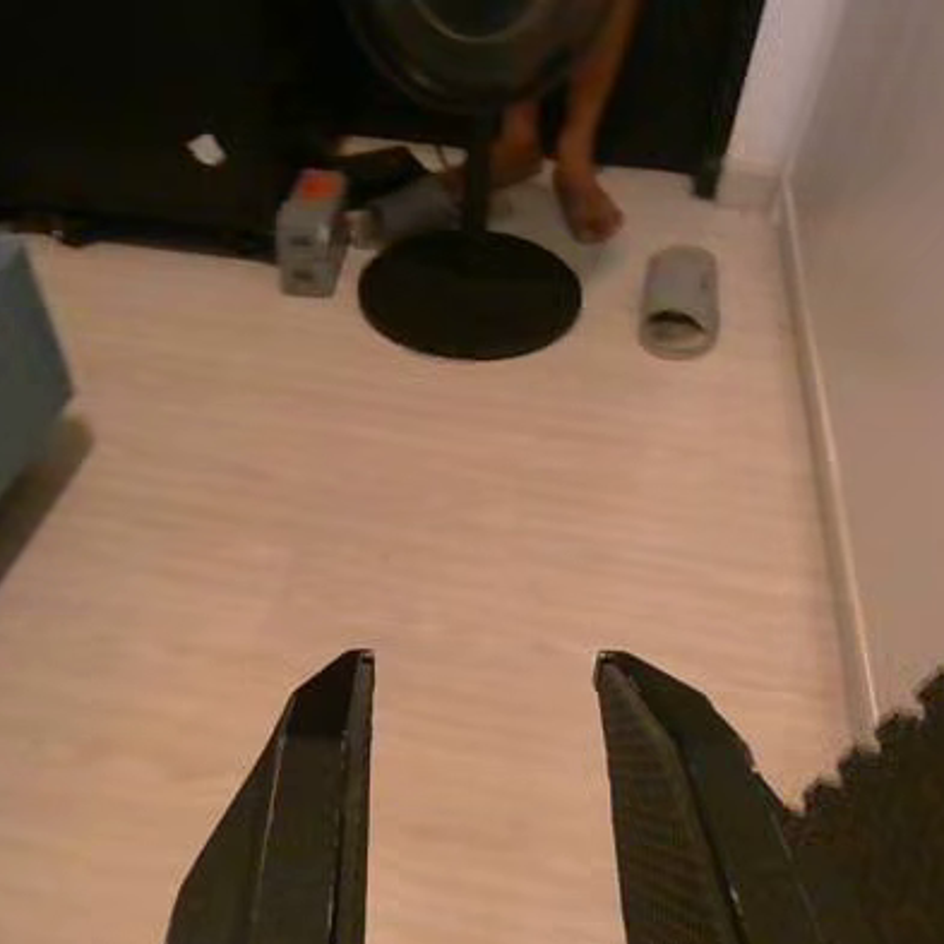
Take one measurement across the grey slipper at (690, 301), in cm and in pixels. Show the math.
Physical span: about 10.5 cm
Edge pixels: (642, 301), (717, 301)
Span in the image = 717 - 642 = 75 px
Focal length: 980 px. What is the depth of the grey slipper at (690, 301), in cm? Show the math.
Depth = focal length * physical span / span in the image = 980 * 10.5 / 75 = 137.2 cm
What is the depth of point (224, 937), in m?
0.070
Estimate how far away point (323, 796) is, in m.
0.080
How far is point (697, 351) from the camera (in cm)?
134.0
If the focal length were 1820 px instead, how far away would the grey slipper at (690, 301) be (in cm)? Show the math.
Depth = focal length * physical span / span in the image = 1820 * 10.5 / 75 = 254.8 cm
